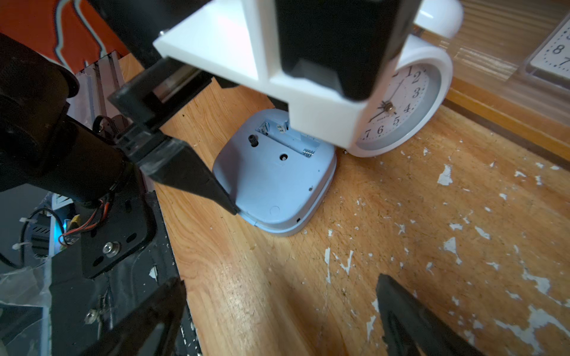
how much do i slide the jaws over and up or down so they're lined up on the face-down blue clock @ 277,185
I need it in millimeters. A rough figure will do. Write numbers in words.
Left two millimetres, then up eighteen millimetres.
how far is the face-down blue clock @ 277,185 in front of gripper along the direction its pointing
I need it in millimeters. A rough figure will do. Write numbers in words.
Sixty millimetres.
